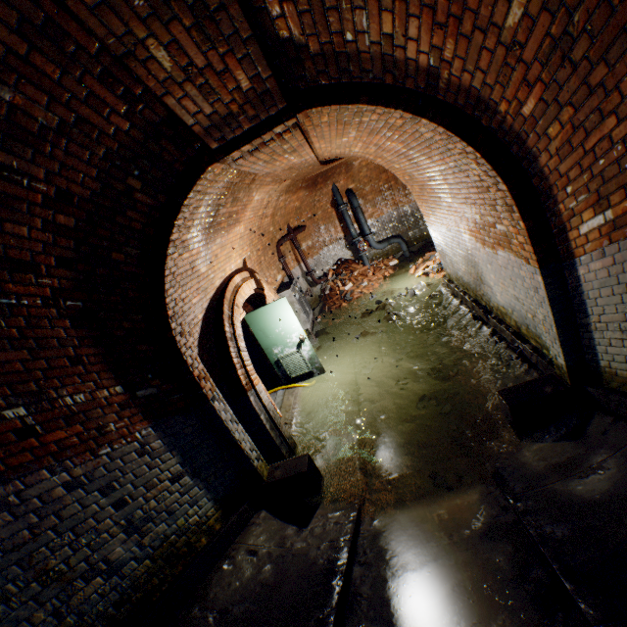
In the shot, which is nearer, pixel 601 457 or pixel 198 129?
pixel 198 129

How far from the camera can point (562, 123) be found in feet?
7.41

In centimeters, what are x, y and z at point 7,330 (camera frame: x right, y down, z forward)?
(-227, 13, 233)

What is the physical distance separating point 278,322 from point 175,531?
14.6 ft

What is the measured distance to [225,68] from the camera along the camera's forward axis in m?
2.28

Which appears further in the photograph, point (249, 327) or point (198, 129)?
point (249, 327)

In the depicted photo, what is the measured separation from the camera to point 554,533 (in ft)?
8.04

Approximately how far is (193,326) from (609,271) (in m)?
4.70

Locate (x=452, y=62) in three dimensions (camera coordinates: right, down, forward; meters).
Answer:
(1.04, -1.89, 2.36)

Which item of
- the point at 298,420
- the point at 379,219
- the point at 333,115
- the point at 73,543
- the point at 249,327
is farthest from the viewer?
the point at 379,219

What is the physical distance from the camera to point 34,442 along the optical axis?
2.35 metres

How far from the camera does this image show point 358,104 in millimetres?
2807

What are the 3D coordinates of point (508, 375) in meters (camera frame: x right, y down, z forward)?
(3.13, 1.00, 5.03)

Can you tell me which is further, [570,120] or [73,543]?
[73,543]

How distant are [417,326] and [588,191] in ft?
18.1

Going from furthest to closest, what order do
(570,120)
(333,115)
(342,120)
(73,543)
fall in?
(342,120)
(333,115)
(73,543)
(570,120)

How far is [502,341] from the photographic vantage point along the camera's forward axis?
5582mm

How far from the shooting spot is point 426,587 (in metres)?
2.57

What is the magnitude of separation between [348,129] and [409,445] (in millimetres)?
4848

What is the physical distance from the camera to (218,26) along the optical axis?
6.61 ft

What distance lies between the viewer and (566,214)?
9.11 ft

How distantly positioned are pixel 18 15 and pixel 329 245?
11.1m

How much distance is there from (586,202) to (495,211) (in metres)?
1.57
